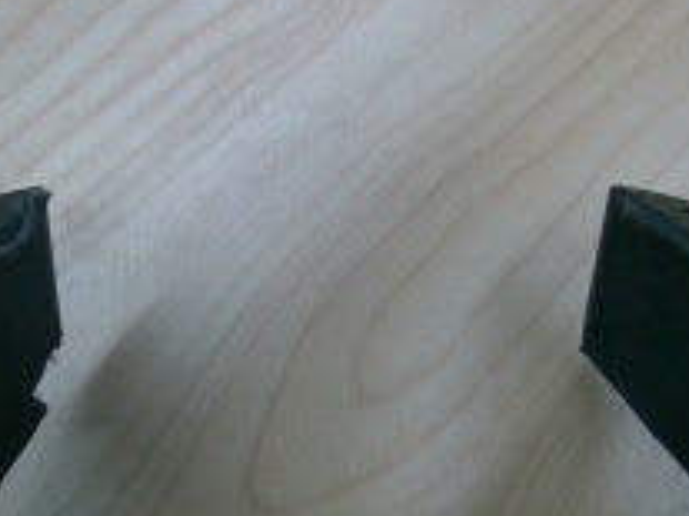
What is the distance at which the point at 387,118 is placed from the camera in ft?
0.405

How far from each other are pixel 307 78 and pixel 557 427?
0.069 m

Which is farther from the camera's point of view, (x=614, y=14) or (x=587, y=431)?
(x=614, y=14)

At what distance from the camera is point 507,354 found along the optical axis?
109mm

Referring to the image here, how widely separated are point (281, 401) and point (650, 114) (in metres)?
0.077

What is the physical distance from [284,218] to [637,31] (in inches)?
2.79

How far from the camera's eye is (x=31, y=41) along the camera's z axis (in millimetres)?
128

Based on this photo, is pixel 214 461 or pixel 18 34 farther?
pixel 18 34

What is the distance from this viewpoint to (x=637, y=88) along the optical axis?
0.127m

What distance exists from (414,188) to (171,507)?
0.201 feet

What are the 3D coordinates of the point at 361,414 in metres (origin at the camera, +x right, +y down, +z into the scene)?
(0.002, 0.022, 0.105)

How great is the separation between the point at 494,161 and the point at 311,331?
0.041m

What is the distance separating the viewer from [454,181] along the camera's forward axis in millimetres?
119

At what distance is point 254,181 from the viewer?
0.118 m

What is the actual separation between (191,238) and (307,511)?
0.045 meters

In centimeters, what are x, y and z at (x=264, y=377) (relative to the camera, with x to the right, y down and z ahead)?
(-1.2, 1.8, 10.6)

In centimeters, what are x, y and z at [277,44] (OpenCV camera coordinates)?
(-1.2, -3.8, 12.9)

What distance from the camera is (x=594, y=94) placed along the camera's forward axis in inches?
4.96

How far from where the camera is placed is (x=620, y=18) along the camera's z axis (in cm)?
13.2

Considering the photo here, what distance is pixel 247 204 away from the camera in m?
0.117
